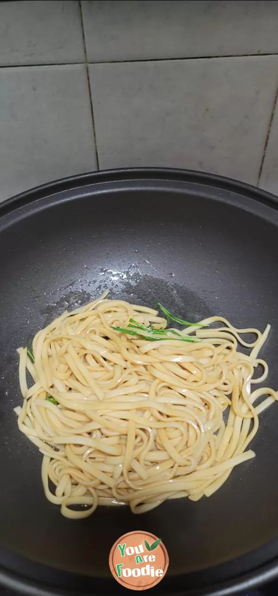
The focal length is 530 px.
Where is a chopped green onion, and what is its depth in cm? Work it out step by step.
Pixel: (156, 335)
Endpoints: (110, 327), (200, 341)
Span in pixels = sqrt((200 - 110)**2 + (341 - 327)**2) = 91 px
Physical span ~ 6.0 cm
Depth = focal length * physical span / span in pixels = 530 * 6.0 / 91 = 34.9 cm
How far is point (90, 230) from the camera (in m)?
0.371
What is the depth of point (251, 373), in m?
0.340
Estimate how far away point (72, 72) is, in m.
0.331
